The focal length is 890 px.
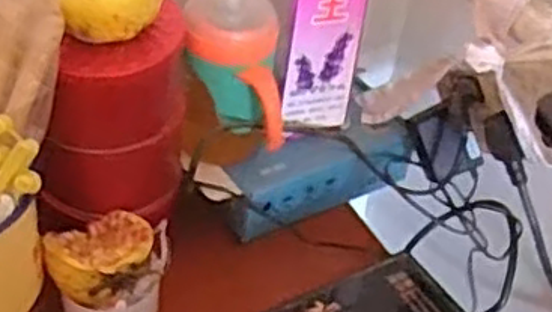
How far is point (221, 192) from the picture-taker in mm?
648

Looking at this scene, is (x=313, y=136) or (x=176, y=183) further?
(x=313, y=136)

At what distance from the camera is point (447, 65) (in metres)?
0.66

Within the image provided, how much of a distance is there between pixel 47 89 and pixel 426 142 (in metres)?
0.31

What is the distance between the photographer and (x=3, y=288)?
53.5 cm

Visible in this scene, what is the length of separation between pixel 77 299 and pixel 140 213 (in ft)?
0.27

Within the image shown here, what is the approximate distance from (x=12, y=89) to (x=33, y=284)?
0.407 ft

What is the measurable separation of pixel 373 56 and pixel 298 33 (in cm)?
21.9

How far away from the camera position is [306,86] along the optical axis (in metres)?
0.68

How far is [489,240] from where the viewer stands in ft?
2.40

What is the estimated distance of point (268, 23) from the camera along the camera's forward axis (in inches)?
24.00

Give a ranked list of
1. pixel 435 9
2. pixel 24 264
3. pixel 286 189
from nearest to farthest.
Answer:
pixel 24 264
pixel 286 189
pixel 435 9

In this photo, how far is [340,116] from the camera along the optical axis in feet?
2.32

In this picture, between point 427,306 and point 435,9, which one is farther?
point 435,9

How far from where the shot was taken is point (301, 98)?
2.229 ft

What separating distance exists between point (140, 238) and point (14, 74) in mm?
139

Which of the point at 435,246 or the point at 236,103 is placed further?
the point at 435,246

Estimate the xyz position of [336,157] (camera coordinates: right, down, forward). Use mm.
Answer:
(46, 1, 692)

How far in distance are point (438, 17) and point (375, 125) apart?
170 mm

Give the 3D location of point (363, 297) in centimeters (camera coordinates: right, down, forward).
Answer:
(7.4, 12.0, 76.0)

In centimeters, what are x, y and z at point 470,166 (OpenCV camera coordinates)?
(14.8, 0.8, 68.8)

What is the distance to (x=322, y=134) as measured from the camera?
0.70m

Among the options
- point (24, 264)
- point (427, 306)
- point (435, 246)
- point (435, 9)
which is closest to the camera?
point (24, 264)
